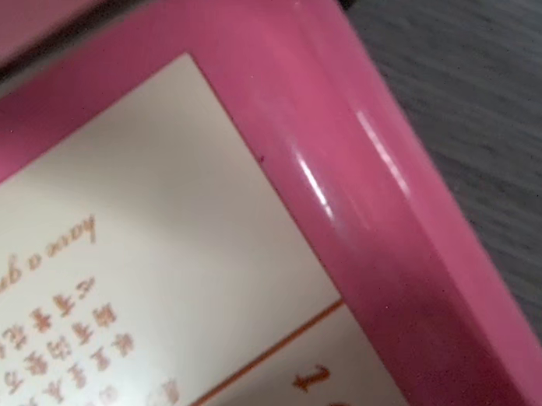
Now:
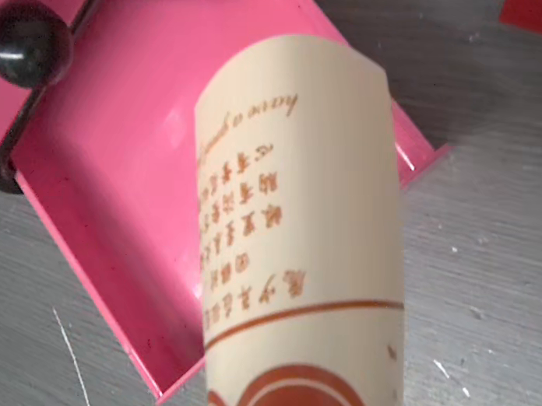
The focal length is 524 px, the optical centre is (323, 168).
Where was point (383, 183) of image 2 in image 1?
moved
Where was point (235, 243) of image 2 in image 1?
moved
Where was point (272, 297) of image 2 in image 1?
moved
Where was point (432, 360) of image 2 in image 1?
out of view
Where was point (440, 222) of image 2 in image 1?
out of view
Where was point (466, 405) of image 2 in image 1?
out of view
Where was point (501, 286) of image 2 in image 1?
out of view
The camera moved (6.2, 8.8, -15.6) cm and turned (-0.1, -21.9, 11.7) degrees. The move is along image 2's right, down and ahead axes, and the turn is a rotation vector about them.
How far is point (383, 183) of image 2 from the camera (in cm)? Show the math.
In image 1: it moved, so can't triangulate
Depth by eye ≈ 9.3 cm
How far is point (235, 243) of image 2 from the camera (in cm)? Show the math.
In image 1: it moved, so can't triangulate
Depth by eye ≈ 8.8 cm
